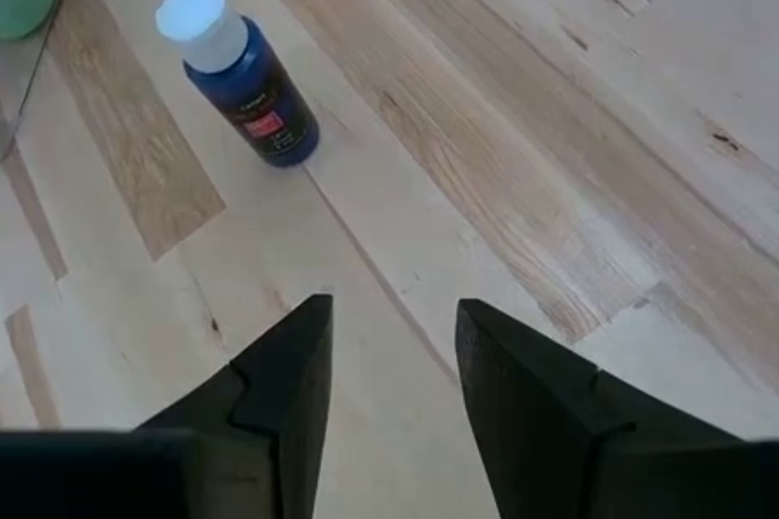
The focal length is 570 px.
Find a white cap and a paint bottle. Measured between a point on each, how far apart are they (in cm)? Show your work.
White cap: at (198, 21), depth ≈ 19.3 cm
Paint bottle: at (236, 73), depth ≈ 21.2 cm
Offset in the image plane ≈ 1.6 cm
Depth offset = 21.2 - 19.3 = 1.9 cm
Straight-line distance = √(offset in the image plane² + depth offset²) = √(1.6² + 1.9²) = 2.5 cm
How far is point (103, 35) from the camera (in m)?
0.350
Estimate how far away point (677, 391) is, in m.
0.204
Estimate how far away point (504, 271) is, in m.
0.236
